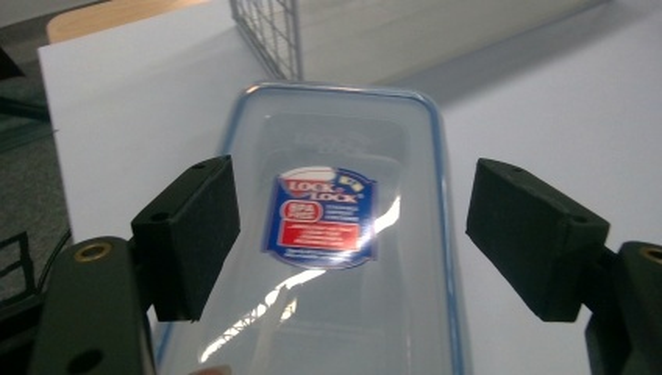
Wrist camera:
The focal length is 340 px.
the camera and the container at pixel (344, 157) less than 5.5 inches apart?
nope
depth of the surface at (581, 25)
approx. 13.9 inches
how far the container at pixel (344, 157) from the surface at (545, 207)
approx. 4.8 inches
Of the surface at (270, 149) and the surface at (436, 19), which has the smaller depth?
the surface at (270, 149)
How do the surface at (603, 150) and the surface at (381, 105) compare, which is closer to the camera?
the surface at (381, 105)
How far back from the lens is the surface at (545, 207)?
approx. 3.0 inches
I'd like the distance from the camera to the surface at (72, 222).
approx. 9.2 inches
